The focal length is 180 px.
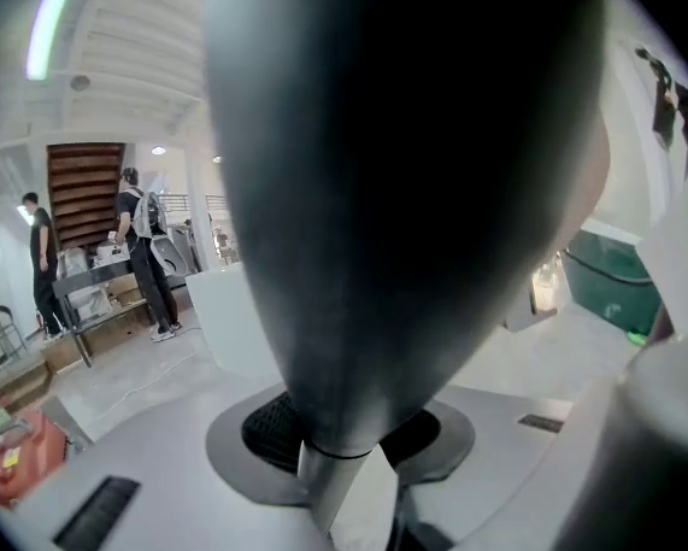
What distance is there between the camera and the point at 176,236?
2271mm

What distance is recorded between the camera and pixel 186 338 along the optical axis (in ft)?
4.13

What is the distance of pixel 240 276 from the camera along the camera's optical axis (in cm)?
61.0

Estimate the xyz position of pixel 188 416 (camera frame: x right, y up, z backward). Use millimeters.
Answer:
(-683, -625, -518)

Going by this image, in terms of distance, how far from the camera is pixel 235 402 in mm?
636

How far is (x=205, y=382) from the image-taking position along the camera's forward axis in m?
0.75

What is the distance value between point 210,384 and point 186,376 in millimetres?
234

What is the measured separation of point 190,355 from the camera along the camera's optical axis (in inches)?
39.76

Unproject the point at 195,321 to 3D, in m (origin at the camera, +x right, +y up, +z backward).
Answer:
(-1.637, -0.502, -1.636)

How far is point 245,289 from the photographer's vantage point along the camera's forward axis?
2.035 feet

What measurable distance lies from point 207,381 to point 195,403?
0.541 ft

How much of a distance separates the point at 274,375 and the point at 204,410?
380mm

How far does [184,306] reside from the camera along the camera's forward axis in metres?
2.10

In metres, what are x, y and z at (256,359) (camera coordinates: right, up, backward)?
(-0.393, -0.380, -0.722)

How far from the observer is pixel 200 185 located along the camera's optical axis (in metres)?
2.31
